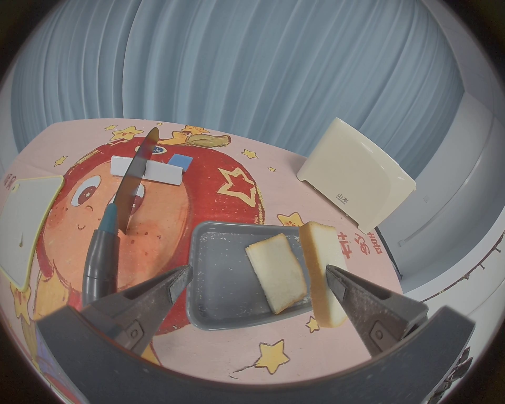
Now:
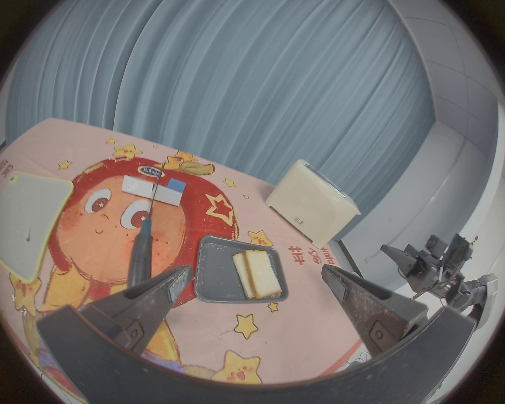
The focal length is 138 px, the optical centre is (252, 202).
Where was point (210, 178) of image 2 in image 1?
[225, 150]
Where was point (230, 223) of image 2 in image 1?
[252, 204]
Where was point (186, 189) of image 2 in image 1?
[192, 164]
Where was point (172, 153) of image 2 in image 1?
[179, 128]
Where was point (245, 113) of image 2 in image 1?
[261, 82]
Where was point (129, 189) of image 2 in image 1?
[121, 171]
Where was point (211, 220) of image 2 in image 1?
[225, 201]
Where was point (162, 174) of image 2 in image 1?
[164, 150]
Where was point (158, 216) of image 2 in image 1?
[152, 200]
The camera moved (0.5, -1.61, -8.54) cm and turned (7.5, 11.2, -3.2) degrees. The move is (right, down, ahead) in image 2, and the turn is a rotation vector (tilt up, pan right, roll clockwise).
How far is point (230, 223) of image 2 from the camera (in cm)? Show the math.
Same point in image 1: (252, 204)
Lens distortion: small
Corrected for the turn = (252, 204) rotated by (-7.5, -11.2, 3.2) degrees = (224, 222)
Shift in x = 224 − 230 = -6 px, too small to triangulate
Estimated depth ≈ 29.2 cm
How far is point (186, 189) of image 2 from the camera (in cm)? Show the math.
Same point in image 1: (192, 164)
Lens distortion: too large to triangulate
Estimated depth ≈ 29.7 cm
